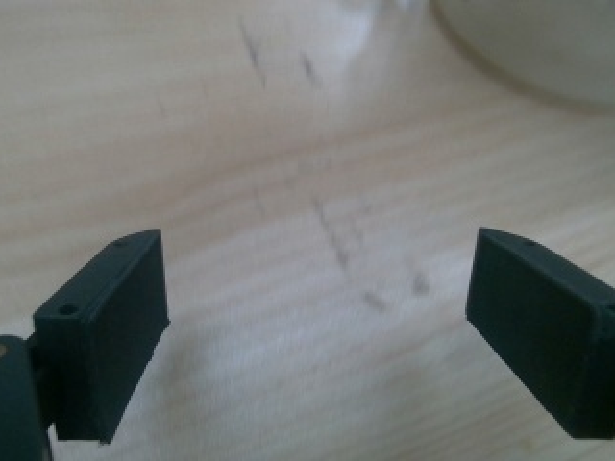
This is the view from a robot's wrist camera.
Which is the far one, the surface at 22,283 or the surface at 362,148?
The surface at 362,148

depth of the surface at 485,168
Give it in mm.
167mm

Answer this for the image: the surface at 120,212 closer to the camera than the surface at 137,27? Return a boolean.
True

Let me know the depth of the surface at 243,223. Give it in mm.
141mm

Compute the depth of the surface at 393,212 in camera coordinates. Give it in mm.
151mm

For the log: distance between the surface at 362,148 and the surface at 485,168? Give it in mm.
48mm

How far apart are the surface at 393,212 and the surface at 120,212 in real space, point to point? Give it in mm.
95mm

